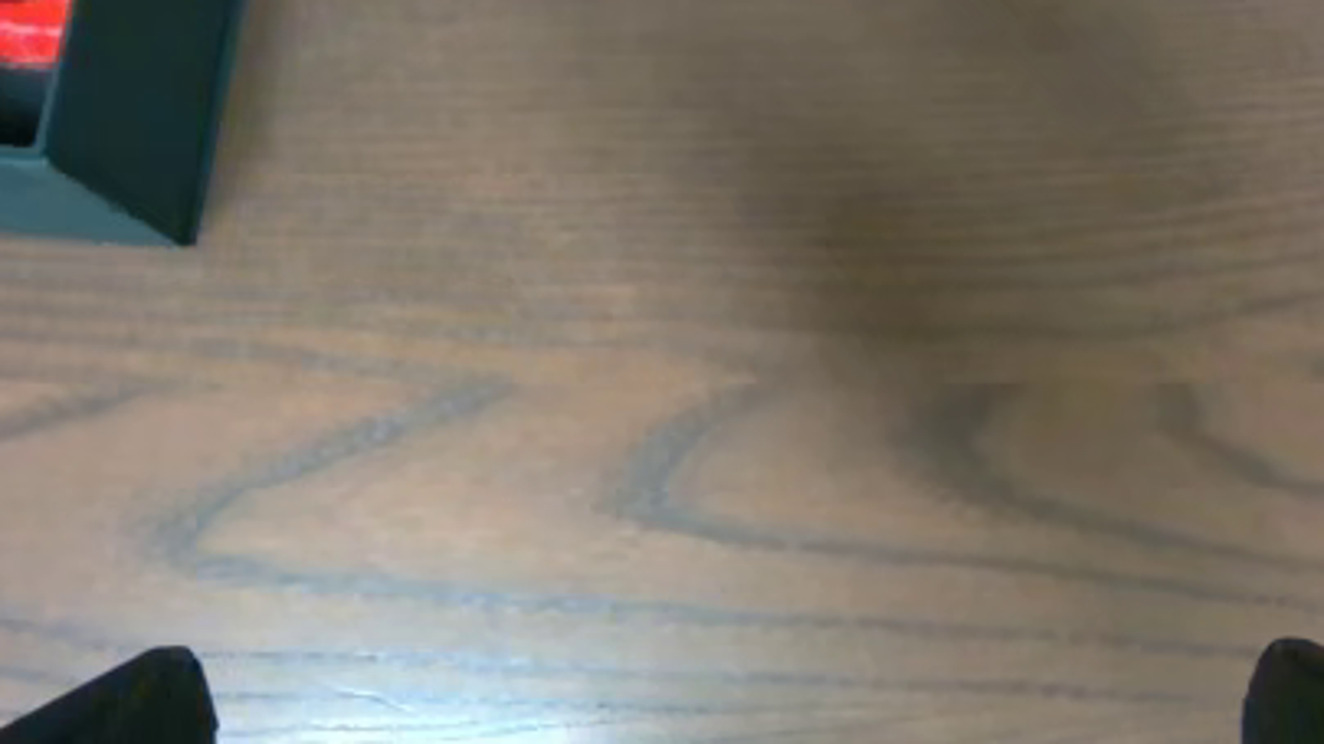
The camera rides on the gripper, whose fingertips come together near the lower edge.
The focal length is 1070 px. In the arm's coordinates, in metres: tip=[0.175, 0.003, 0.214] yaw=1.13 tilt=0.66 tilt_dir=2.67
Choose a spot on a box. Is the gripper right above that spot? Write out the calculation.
Box: pixel (99, 178)
Spot straight below the gripper: (691, 632)
Offset right in the image ~ -0.158 m
Offset up in the image ~ 0.115 m
Image right, in the arm's axes = (cos(yaw), sin(yaw)) = (cos(1.13), sin(1.13)) = (0.427, 0.904)
Image up, in the arm's axes = (-sin(yaw), cos(yaw)) = (-0.904, 0.427)
Move = offset right * image right + offset up * image up = -0.158 * (0.427, 0.904) + 0.115 * (-0.904, 0.427) = (-0.171, -0.094) m
New position = tip + move = (0.175, 0.003) + (-0.171, -0.094) = (0.004, -0.091) m
Distance to move = sqrt((-0.171)**2 + (-0.094)**2) = 0.195 m
Lined up (within 0.02 m)? 0.195 >= 0.02, so no
